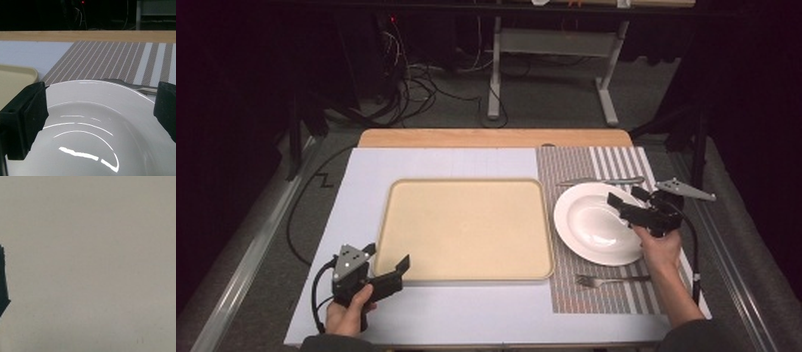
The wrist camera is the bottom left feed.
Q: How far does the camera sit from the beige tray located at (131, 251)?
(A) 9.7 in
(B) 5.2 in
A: A
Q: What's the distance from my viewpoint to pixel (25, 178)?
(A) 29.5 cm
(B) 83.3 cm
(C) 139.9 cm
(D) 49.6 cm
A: A
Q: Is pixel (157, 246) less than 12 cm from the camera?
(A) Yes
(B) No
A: B
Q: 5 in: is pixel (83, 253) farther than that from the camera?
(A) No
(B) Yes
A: B
